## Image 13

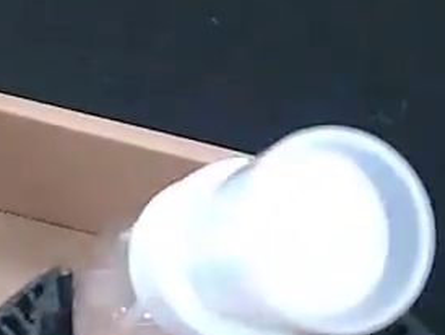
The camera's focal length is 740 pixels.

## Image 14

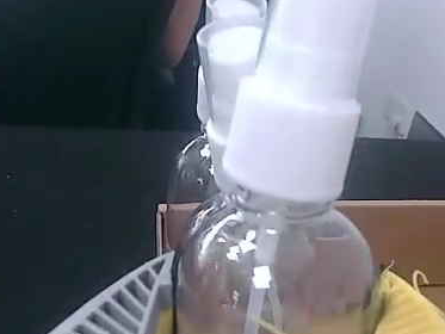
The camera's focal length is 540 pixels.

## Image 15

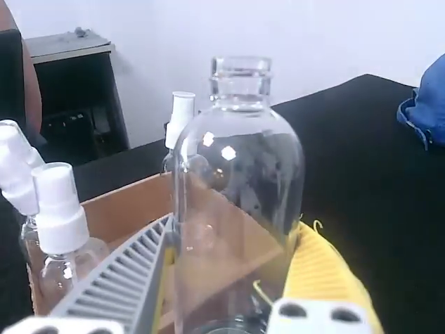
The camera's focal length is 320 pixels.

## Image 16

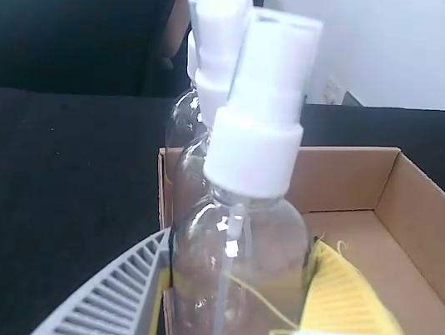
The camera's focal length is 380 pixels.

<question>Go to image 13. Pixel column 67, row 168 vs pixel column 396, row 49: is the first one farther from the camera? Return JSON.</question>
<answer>{"value": false}</answer>
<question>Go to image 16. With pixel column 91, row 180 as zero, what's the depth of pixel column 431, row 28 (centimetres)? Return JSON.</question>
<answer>{"value_cm": 63.1}</answer>
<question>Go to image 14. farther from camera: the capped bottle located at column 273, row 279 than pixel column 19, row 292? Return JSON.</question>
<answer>{"value": false}</answer>
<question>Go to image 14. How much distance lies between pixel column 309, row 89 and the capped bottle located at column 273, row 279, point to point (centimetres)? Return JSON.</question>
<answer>{"value_cm": 3.5}</answer>
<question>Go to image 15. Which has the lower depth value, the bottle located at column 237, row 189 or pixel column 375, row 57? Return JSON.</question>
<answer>{"value": "bottle located at column 237, row 189"}</answer>
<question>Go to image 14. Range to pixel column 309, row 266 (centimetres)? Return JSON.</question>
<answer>{"value_cm": 9.9}</answer>
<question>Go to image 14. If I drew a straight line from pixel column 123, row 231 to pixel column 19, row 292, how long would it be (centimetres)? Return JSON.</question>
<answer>{"value_cm": 6.8}</answer>
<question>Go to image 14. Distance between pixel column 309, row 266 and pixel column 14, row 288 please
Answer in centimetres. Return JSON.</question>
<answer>{"value_cm": 20.7}</answer>
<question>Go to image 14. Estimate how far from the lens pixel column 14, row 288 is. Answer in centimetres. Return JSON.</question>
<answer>{"value_cm": 26.6}</answer>
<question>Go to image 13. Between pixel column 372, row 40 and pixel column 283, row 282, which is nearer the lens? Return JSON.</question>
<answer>{"value": "pixel column 283, row 282"}</answer>
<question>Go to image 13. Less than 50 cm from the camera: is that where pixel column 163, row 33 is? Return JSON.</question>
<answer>{"value": true}</answer>
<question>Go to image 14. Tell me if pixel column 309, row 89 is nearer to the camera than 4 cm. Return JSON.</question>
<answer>{"value": false}</answer>
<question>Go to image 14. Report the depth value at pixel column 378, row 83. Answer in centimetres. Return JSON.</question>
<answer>{"value_cm": 143.6}</answer>
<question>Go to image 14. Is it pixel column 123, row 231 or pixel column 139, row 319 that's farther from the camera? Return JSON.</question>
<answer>{"value": "pixel column 123, row 231"}</answer>
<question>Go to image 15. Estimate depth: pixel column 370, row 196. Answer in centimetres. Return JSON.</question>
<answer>{"value_cm": 38.0}</answer>
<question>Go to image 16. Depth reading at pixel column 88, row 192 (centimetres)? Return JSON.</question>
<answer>{"value_cm": 26.8}</answer>
